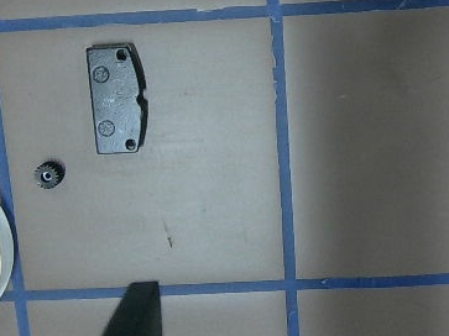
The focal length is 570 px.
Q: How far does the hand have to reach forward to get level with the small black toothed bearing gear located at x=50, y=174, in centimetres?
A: 31.3 centimetres
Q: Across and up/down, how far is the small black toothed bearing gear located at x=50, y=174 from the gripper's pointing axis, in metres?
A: left: 0.213 metres / down: 0.053 metres
